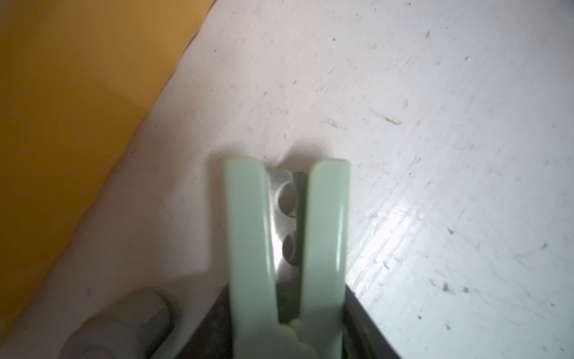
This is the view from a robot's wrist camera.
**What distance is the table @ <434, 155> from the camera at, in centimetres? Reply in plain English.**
The table @ <434, 155> sits 10.0 cm from the camera.

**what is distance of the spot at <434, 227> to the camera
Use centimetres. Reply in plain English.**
Seen from the camera, the spot at <434, 227> lies at a depth of 9.8 cm.

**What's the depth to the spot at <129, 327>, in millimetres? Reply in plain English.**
The distance between the lens and the spot at <129, 327> is 74 mm.

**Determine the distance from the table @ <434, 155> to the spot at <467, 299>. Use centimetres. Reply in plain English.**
The segment joining the table @ <434, 155> and the spot at <467, 299> has a length of 6.7 cm.

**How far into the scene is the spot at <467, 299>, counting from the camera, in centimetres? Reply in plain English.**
In this image, the depth of the spot at <467, 299> is roughly 9.7 cm.

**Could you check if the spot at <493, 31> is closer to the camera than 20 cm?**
yep

